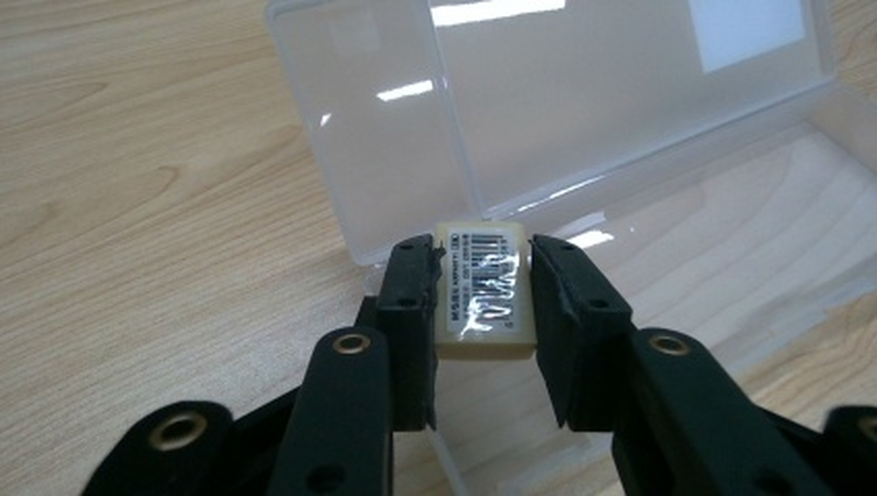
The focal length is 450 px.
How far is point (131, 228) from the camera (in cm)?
16.0
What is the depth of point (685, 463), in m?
0.052
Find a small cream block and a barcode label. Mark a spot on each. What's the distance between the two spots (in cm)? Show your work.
Small cream block: at (485, 327), depth: about 9.4 cm
Barcode label: at (482, 251), depth: about 10.9 cm
Offset across the image: about 1.6 cm
Depth offset = 10.9 - 9.4 = 1.5 cm
Straight-line distance = sqrt(offset across the image^2 + depth offset^2) = sqrt(1.6^2 + 1.5^2) = 2.2 cm
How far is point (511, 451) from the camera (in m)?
0.127
